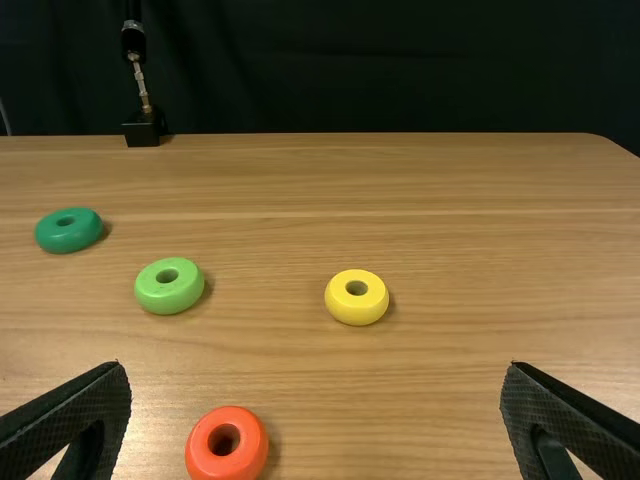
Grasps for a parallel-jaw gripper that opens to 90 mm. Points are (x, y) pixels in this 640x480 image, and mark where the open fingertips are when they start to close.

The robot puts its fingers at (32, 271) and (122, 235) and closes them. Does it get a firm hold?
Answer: No

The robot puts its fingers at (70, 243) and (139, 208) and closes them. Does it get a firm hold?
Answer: No

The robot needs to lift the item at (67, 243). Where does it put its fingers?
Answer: [[26, 250], [113, 221]]

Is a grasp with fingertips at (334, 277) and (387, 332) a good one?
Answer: Yes

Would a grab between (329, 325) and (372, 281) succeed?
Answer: Yes

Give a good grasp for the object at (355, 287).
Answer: [[312, 299], [400, 309]]

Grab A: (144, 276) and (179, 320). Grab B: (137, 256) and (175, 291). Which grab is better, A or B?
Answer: A

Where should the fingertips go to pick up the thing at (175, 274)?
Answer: [[123, 306], [216, 278]]

